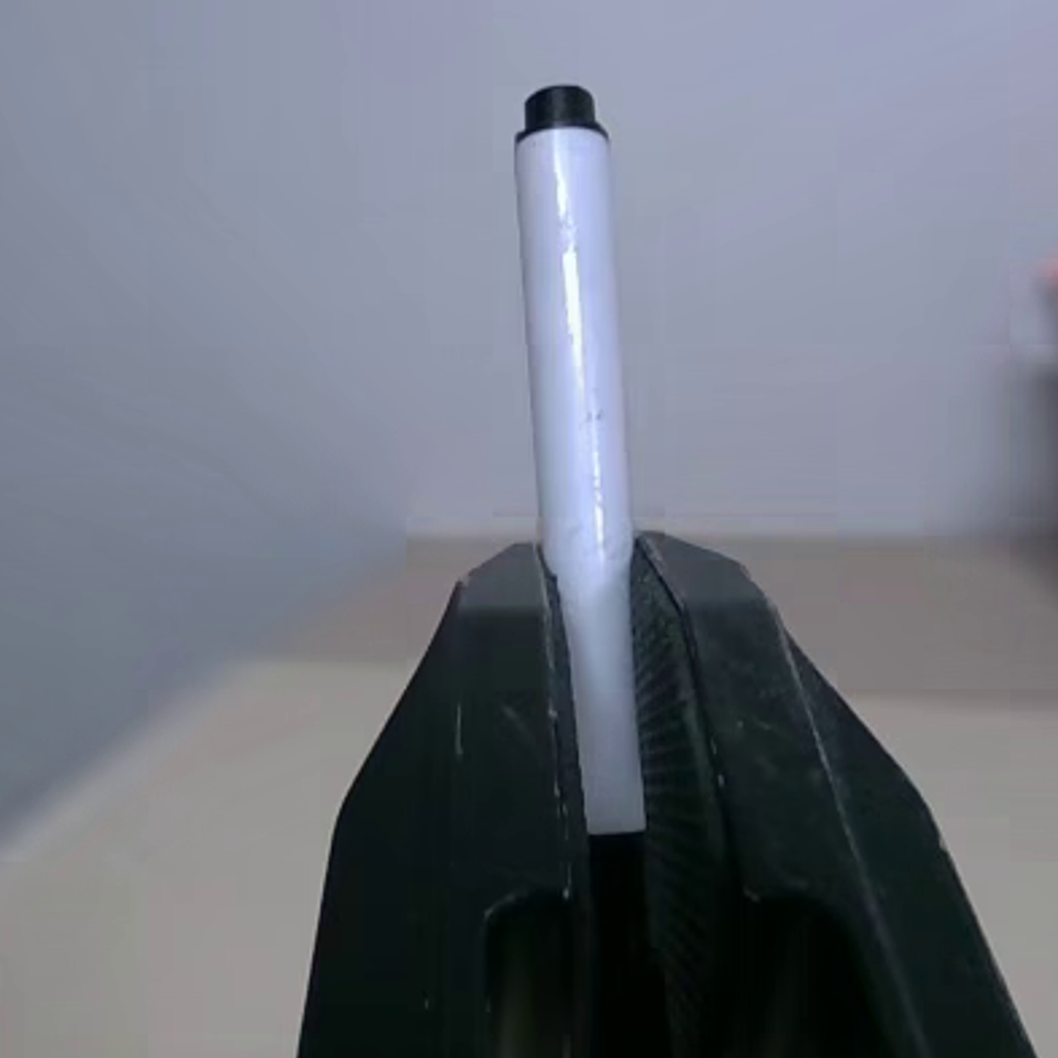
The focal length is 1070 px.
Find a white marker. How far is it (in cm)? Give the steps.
Location: (566, 367)
Edges: (560, 119), (608, 834)
Apparent span = sqrt((608 - 560)^2 + (834 - 119)^2) = 717 px
Physical span: about 6.7 cm
Depth = focal length * physical span / apparent span = 1070 * 6.7 / 717 = 10.0 cm
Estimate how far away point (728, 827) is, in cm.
6.0
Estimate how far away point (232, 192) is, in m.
0.779
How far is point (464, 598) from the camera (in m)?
0.084
